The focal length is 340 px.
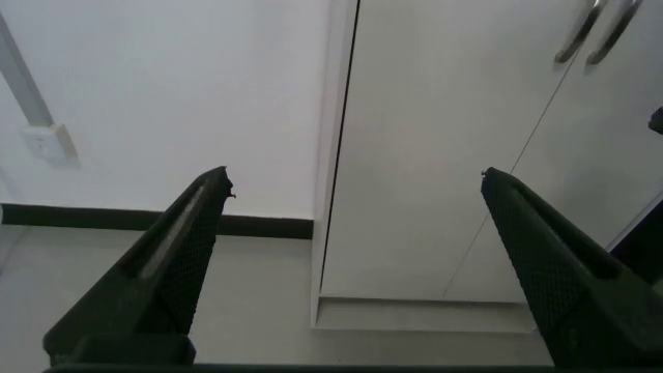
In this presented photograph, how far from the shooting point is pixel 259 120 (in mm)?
748

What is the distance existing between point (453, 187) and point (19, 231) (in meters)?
1.089

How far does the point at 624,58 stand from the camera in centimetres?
39.7

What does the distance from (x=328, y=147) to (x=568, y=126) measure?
33.4 cm

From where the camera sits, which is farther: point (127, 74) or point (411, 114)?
point (127, 74)

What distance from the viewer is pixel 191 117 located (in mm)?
737

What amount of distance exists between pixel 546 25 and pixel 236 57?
0.528 meters

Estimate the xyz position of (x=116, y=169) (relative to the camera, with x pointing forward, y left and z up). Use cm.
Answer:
(80.9, 51.5, 5.2)

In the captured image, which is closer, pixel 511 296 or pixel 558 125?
pixel 558 125

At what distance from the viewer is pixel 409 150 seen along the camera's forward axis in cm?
46.6

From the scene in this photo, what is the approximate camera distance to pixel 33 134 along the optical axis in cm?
71.2

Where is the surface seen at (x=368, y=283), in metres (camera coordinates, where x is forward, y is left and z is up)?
(0.675, -0.083, -0.189)

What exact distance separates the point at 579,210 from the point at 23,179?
1.215 meters

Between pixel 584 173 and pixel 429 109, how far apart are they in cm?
29.4

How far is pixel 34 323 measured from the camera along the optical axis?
2.389 feet

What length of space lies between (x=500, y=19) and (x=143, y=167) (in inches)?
31.25

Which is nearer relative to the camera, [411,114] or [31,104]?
[411,114]

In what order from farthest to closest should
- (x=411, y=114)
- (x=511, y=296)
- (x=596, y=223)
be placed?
(x=511, y=296) → (x=596, y=223) → (x=411, y=114)

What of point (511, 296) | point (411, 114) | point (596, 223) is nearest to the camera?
point (411, 114)

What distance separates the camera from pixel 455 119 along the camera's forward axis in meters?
0.438

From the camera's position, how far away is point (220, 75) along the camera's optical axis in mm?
684

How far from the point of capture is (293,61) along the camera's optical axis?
2.207 ft

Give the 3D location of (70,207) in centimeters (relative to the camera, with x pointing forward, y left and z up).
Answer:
(87.2, 67.7, -4.6)
